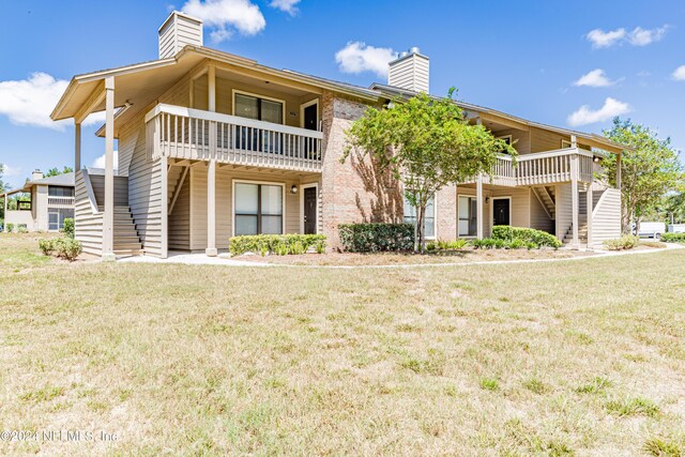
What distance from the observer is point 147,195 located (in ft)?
42.4

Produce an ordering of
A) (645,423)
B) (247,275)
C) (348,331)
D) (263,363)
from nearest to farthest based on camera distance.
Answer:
(645,423), (263,363), (348,331), (247,275)

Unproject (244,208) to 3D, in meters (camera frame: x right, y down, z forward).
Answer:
(-3.46, -0.72, 14.35)

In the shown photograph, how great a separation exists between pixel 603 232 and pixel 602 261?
8.82 metres

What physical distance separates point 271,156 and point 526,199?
13.3m

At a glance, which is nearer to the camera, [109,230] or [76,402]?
[76,402]

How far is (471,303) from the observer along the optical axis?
615 centimetres

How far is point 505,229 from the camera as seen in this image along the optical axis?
54.8 ft

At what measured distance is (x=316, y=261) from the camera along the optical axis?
1071 centimetres

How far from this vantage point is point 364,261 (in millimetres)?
11055

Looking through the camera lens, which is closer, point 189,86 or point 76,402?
point 76,402

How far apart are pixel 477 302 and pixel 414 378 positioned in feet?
10.7

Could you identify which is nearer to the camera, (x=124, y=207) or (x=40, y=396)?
(x=40, y=396)

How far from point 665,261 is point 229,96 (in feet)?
48.2

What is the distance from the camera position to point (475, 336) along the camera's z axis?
4.48 m

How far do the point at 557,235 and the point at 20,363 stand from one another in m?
20.5

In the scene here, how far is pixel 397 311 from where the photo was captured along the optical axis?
5578mm

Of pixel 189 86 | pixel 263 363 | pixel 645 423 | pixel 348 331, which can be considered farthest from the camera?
pixel 189 86

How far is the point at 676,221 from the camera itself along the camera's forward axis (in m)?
58.2

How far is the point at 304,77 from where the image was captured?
13.0 metres

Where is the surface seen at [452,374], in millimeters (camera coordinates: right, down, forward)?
(926, 1229, 3432)

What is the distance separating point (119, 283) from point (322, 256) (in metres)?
5.86

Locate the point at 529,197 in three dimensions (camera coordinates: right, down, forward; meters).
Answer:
(9.10, -1.51, 19.80)
